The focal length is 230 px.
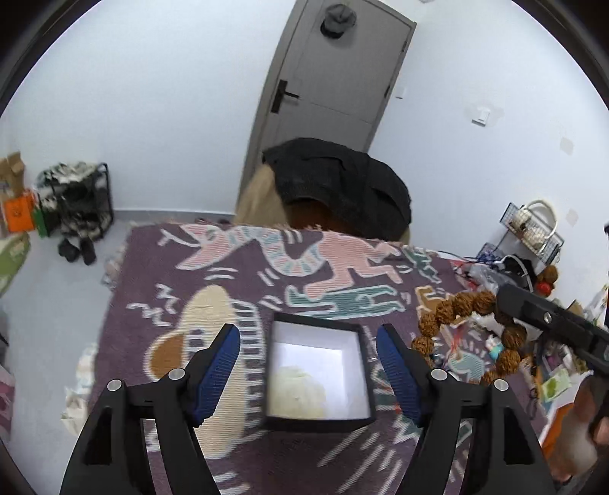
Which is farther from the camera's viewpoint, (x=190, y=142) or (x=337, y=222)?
(x=190, y=142)

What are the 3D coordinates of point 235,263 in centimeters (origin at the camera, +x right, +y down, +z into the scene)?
(-11.5, -0.2, 36.6)

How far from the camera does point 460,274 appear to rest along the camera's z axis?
1.933 feet

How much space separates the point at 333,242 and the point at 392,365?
378 millimetres

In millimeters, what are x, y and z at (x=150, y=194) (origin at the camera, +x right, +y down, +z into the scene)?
(-1129, -507, 1368)

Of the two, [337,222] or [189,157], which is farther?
[189,157]

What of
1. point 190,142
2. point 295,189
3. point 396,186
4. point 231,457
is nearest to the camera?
point 231,457

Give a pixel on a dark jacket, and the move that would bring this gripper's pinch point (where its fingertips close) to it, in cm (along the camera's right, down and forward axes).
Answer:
(338,183), offset (8.8, -26.0, 48.7)

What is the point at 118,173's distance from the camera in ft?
3.773

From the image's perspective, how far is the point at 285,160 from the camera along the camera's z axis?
0.564m

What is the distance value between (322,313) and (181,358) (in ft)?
0.670

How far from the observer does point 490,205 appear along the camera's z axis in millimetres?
791

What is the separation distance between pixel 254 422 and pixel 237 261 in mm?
248

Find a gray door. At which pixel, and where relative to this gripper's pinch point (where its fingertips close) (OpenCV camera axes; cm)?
(334, 69), offset (18.6, -133.0, 101.2)

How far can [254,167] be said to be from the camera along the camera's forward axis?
1.505 m

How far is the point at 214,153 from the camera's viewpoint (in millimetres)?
1353

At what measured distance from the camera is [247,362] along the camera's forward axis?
0.246 meters

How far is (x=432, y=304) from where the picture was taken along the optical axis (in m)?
0.439

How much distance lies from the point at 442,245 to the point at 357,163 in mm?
725

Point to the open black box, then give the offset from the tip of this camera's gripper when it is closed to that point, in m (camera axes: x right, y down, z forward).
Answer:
[317, 375], offset (0.013, 0.093, 0.119)
